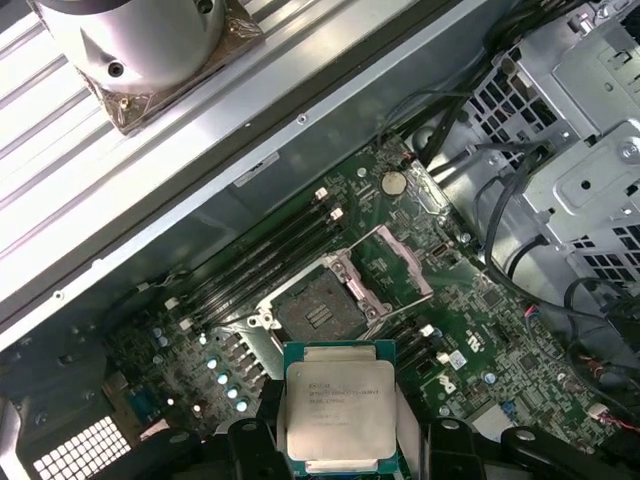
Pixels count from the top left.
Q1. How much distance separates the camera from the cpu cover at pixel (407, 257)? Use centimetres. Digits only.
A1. 32.5

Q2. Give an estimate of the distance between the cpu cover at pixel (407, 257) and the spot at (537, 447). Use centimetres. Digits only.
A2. 22.9

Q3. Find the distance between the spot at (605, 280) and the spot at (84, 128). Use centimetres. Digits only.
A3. 46.6

